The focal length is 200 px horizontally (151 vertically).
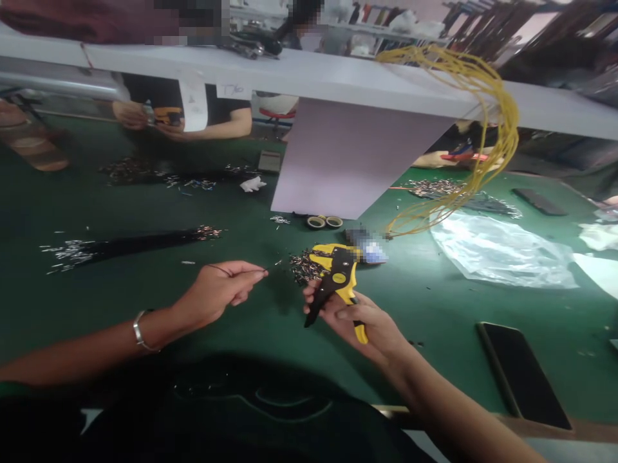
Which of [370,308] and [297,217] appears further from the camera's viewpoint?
[297,217]

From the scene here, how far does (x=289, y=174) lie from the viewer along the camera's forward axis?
42.0 cm

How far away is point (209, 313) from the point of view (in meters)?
0.223

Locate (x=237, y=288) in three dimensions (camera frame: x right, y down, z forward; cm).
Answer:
(-9.1, 9.6, 24.4)

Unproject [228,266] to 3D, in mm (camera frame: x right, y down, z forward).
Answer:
(-109, 64, 258)

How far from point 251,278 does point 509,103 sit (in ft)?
1.166

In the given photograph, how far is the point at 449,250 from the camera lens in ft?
1.943

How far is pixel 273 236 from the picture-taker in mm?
473

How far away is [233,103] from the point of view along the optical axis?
715 millimetres

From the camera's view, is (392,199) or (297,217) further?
(392,199)

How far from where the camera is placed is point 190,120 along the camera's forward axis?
7.94 inches

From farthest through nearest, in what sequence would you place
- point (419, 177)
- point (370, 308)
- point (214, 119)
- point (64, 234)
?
point (419, 177), point (214, 119), point (64, 234), point (370, 308)

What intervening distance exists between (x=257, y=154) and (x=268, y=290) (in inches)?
24.09

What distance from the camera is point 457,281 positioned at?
545mm

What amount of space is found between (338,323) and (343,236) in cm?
28.1

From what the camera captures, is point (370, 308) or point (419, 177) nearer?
point (370, 308)

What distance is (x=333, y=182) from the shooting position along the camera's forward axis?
1.476 feet

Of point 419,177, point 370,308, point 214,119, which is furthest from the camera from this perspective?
point 419,177

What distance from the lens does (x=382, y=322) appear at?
0.902 ft

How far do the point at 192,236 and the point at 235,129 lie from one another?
1.821 feet

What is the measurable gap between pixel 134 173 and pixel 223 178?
9.80 inches

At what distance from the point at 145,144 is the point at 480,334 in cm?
106.4

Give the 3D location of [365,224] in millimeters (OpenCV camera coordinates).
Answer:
(142, -24, 590)
